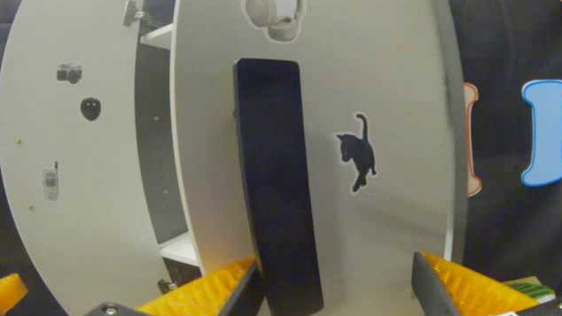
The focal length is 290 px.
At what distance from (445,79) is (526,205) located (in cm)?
53.7

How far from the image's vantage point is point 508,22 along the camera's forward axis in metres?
0.417

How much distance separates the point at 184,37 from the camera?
0.390ft

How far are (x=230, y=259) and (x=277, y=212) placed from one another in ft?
0.144

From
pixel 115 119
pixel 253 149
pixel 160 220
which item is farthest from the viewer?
pixel 160 220

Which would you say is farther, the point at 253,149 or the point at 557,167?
the point at 557,167

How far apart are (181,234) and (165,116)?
27.0 cm

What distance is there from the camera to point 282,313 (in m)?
0.128

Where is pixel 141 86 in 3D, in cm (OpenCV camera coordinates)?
(-26.4, -14.2, 46.1)

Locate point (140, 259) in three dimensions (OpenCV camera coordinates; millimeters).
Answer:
(-255, 202, 423)

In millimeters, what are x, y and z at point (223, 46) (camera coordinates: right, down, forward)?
(-31, -63, 131)

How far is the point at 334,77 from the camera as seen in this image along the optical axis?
167 millimetres

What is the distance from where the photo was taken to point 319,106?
16.3 cm

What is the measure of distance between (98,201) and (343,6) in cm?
43.1

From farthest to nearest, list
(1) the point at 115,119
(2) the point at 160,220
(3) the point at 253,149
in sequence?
(2) the point at 160,220, (1) the point at 115,119, (3) the point at 253,149

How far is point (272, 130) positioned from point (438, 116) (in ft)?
0.573

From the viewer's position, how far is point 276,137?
0.124 meters

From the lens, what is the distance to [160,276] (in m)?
0.453

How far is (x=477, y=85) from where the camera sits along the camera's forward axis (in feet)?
1.615

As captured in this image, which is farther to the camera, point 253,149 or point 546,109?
point 546,109

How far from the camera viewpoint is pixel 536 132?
17.28 inches

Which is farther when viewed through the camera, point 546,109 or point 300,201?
point 546,109

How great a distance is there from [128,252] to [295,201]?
417 mm
